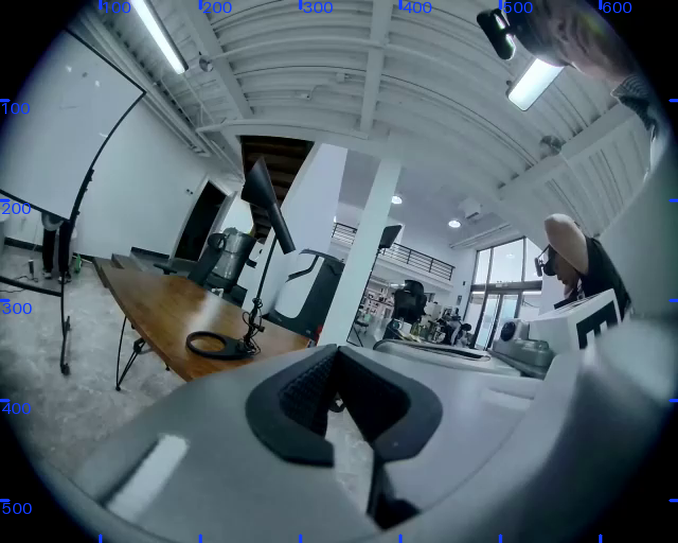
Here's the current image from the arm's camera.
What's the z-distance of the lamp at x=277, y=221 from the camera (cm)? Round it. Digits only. 49
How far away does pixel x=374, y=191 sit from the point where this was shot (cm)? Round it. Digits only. 144
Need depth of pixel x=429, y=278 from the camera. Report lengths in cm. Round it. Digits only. 718
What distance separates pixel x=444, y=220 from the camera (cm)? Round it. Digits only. 625
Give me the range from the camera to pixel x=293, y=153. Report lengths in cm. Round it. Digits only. 220
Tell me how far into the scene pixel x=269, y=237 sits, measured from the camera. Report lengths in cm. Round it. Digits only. 162
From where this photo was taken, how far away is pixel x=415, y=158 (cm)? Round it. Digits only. 161
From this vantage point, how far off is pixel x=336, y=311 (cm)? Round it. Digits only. 130
